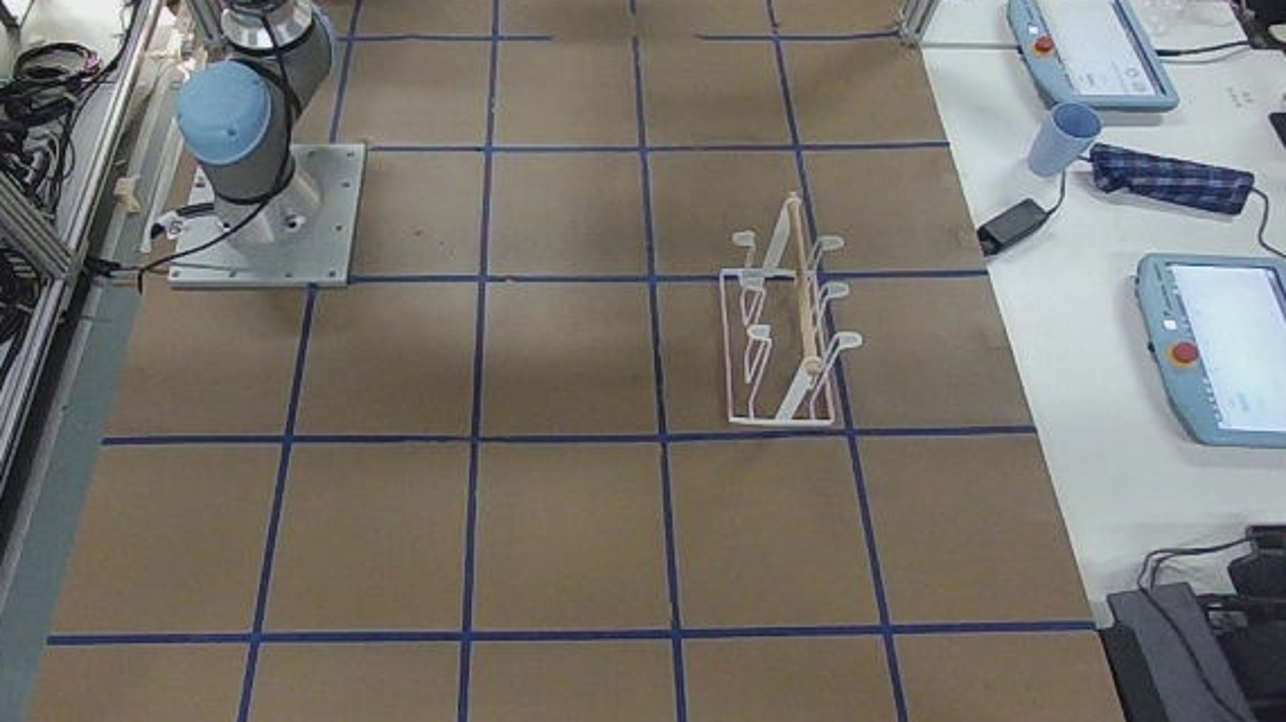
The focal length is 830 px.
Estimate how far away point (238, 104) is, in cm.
102.8
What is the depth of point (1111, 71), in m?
1.450
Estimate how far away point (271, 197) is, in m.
1.116
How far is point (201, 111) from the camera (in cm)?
102.5
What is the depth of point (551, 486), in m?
1.035
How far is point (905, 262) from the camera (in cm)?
119.0
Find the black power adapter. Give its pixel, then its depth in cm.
(998, 231), 128.5 cm
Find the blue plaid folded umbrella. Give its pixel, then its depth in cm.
(1115, 168), 133.1 cm
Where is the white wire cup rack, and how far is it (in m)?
(779, 348), 1.118 m
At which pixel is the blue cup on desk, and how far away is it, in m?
(1068, 129), 1.304 m
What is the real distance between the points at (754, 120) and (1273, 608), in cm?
89.8
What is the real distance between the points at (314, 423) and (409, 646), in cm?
31.0
